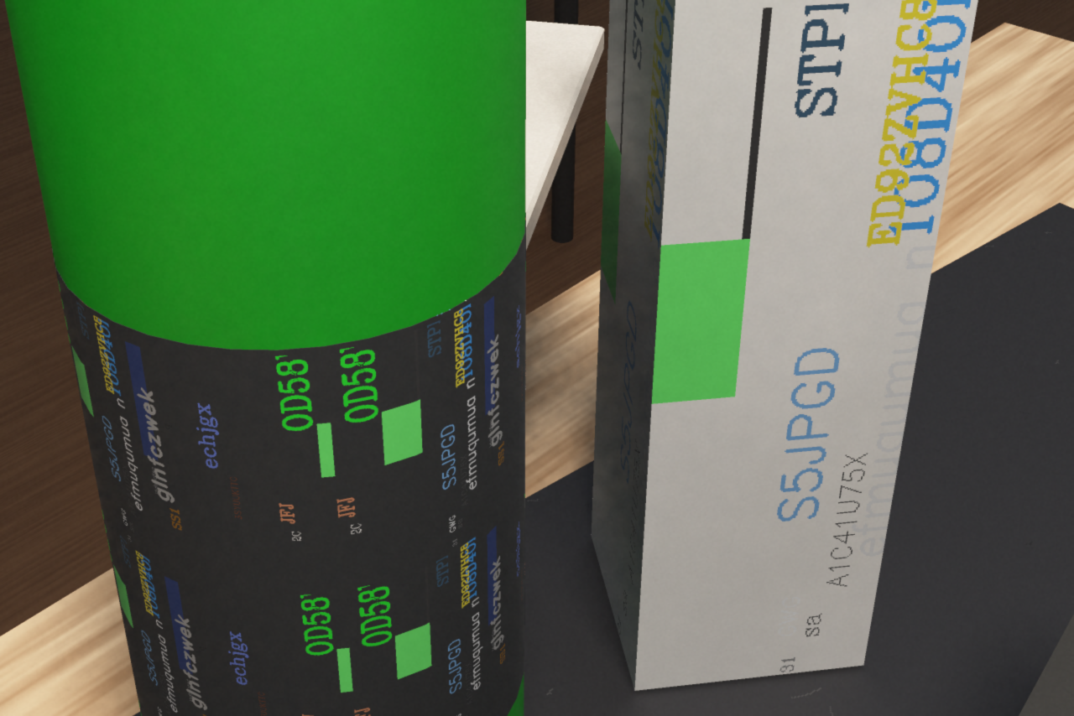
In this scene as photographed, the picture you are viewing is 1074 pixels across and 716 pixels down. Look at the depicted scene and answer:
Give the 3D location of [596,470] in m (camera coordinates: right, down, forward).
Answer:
(0.017, 0.031, 0.440)

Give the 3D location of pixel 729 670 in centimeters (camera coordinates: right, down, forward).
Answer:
(5.0, 8.1, 41.0)

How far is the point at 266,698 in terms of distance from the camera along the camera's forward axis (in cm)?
30.9

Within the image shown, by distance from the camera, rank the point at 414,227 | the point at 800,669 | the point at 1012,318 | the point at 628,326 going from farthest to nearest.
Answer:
the point at 1012,318 → the point at 800,669 → the point at 628,326 → the point at 414,227

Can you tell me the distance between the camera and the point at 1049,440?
50.0cm

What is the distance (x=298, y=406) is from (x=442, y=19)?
7.1cm

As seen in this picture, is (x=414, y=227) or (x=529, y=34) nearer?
(x=414, y=227)

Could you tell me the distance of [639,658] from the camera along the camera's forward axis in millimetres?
403

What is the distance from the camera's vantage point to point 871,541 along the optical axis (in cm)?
39.2

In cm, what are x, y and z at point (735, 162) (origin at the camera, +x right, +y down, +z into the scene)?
(4.1, -4.0, 32.6)

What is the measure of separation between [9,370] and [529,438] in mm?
1367

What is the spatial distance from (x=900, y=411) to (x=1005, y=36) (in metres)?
0.458

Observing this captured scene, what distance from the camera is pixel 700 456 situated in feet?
1.208

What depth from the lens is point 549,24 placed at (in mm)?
449

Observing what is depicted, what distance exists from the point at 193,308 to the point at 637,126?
126mm

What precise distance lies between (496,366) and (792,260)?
83mm

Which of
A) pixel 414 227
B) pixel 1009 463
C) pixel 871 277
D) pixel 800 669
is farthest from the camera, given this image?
pixel 1009 463

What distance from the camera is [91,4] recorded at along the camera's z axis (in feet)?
0.767

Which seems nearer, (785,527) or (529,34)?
(785,527)

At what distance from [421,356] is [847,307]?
0.388ft

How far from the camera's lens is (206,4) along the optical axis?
22.9 centimetres

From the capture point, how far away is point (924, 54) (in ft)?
1.045
